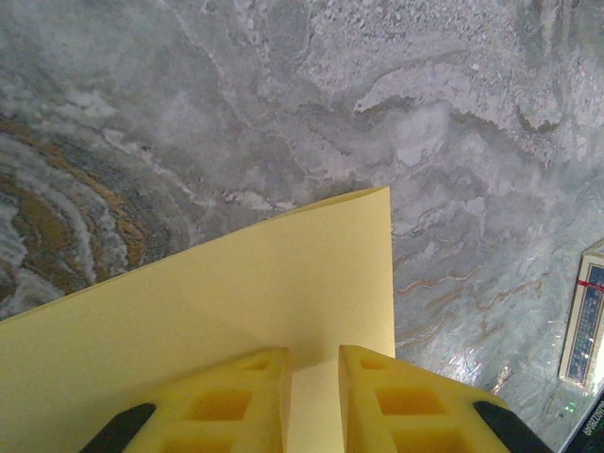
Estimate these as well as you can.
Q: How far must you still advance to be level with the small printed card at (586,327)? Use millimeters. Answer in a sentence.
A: The remaining forward travel before the fingers are even with the small printed card at (586,327) is 107 millimeters.
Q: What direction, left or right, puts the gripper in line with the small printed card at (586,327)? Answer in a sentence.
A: Compared with the jaws, the small printed card at (586,327) is off to the right.
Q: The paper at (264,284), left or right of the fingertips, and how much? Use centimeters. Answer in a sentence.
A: The left/right displacement of the paper at (264,284) relative to the tool tip is 1.1 centimeters to the left.
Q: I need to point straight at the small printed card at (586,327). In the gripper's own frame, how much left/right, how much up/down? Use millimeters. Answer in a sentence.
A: The alignment correction needed for the small printed card at (586,327) in the gripper's own frame is 167 millimeters to the right and 78 millimeters down.
